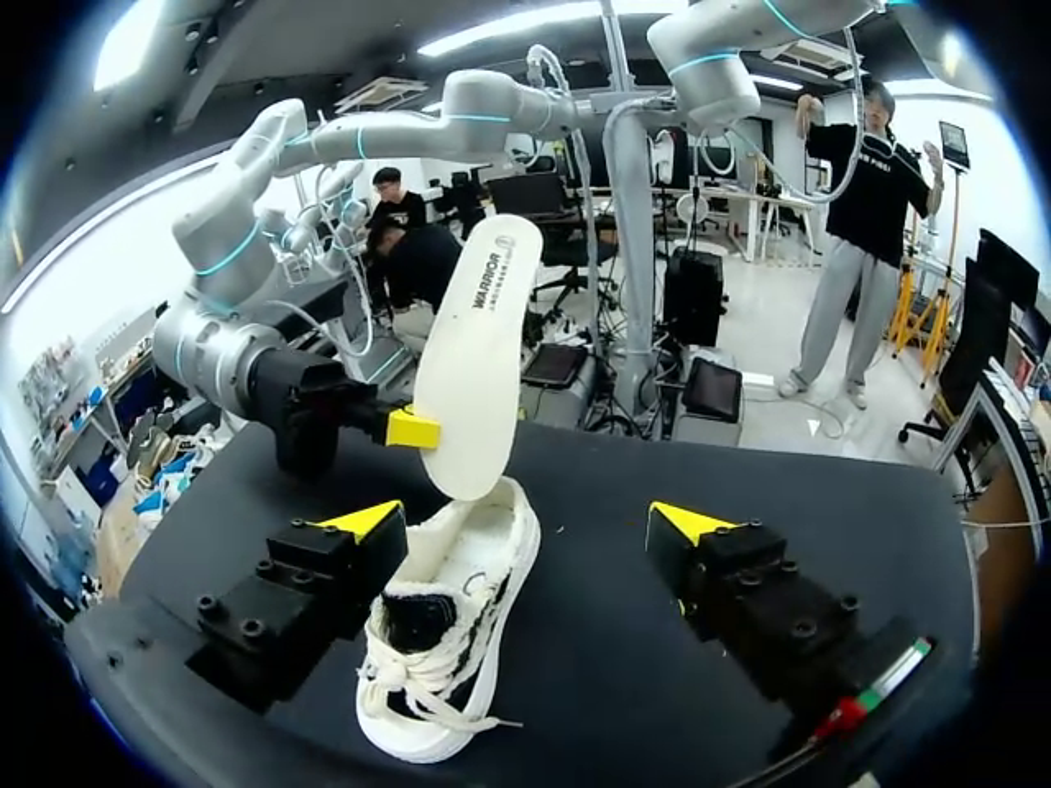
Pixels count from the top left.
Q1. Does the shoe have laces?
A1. Yes, the shoe has laces.

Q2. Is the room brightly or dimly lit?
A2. The room is brightly lit by ceiling lights.

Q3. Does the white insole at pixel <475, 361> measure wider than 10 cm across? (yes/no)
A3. No

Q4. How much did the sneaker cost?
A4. I can't tell the sneaker's price from the photo.

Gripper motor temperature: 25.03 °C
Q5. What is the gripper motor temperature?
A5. 25.03 °C

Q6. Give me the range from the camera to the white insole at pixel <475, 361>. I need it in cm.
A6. 26.7 cm

